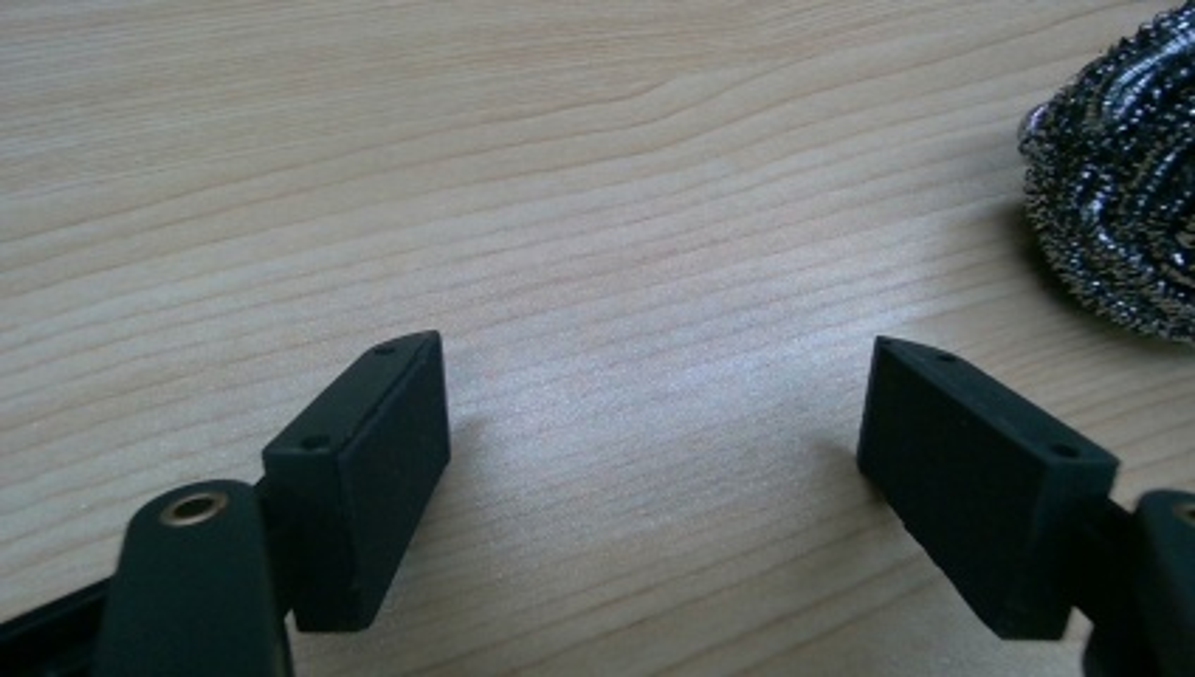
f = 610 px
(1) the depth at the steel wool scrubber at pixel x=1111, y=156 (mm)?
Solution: 102
